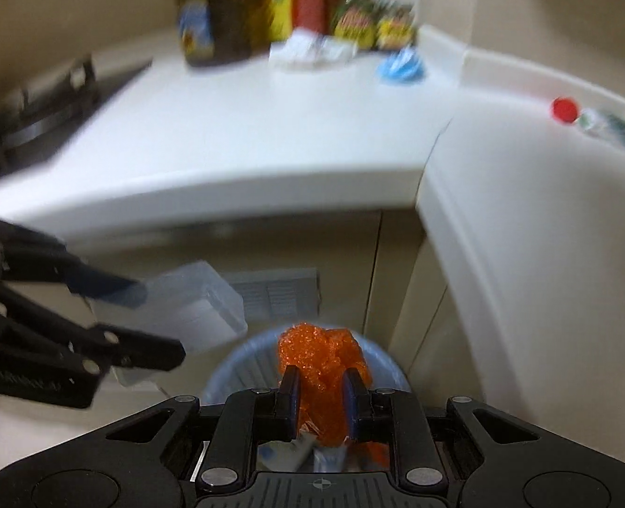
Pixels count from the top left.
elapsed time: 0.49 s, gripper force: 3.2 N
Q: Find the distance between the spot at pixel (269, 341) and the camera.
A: 42.0 cm
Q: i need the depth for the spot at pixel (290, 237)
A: 32.5 cm
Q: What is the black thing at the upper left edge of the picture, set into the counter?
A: A stove top
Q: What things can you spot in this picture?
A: Robot grippers, counter, bottles and jars, stove, bin, orange plastic bag, clear container
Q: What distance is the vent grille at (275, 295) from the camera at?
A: 38.3 cm
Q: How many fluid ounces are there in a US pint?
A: There are 16 US fluid ounces in a US pint.
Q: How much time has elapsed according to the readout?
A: The elapsed time is 0.49 s.
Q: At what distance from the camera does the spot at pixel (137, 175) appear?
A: 26.6 cm
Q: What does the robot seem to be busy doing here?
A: It seems to be throwing a crumpled orange plastic bag into a bin.
